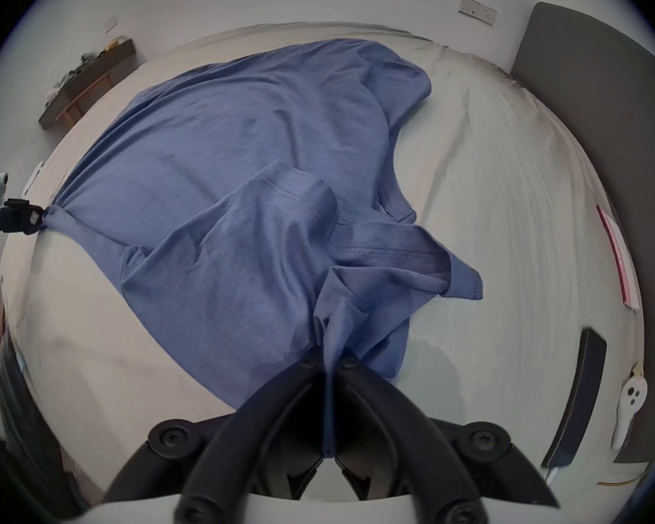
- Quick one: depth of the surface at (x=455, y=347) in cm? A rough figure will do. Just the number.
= 13
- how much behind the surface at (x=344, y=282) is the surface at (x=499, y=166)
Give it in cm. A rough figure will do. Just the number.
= 7
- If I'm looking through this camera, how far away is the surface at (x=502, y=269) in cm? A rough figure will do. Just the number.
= 15
